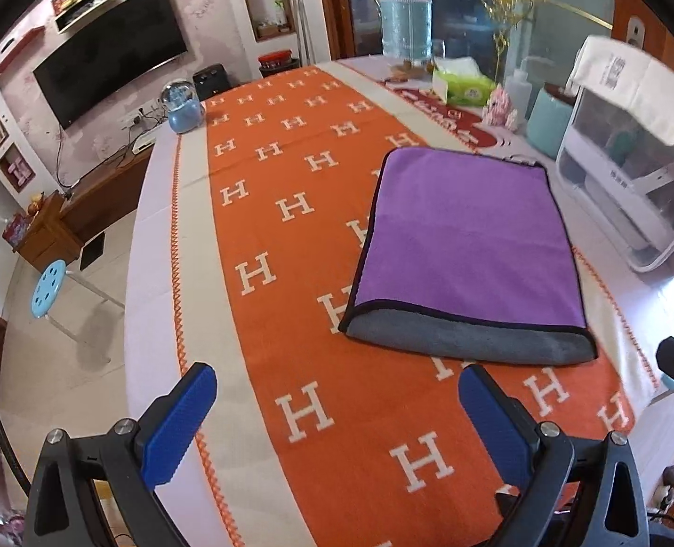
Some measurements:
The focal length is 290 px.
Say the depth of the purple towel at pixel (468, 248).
The camera is 322 mm from the purple towel at pixel (468, 248).
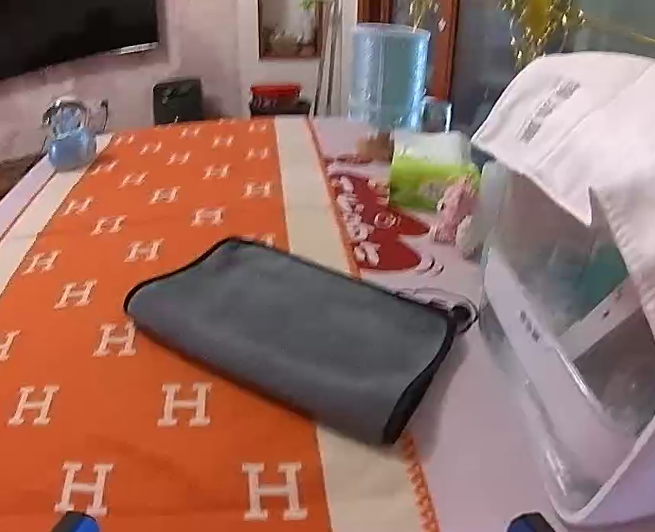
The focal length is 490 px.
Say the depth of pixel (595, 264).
The camera is 364 mm from pixel (595, 264).
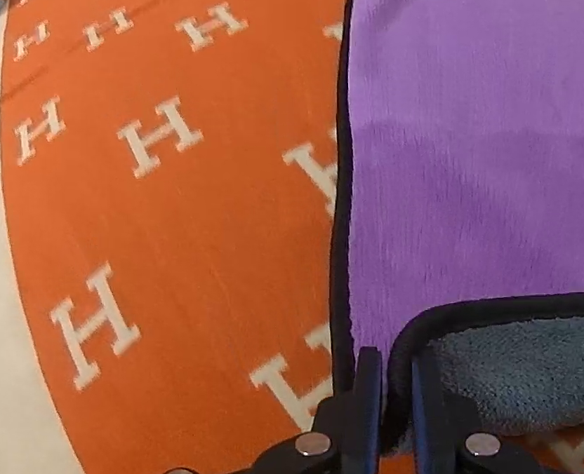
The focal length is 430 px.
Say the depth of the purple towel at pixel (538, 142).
The camera is 198 mm from the purple towel at pixel (538, 142).
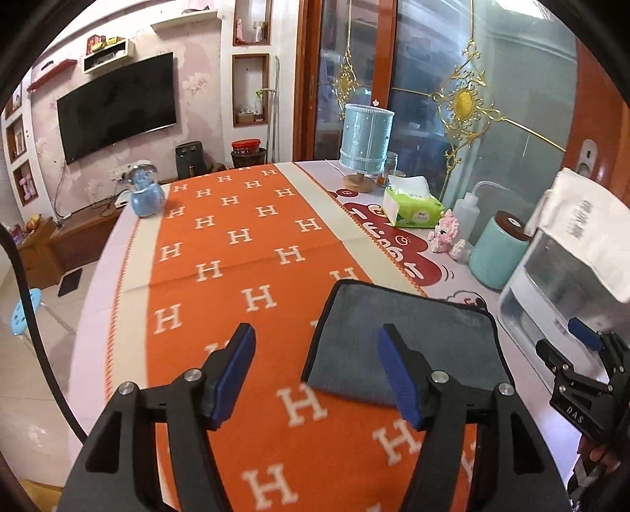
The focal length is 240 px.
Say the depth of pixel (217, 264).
The camera is 415 mm from pixel (217, 264).
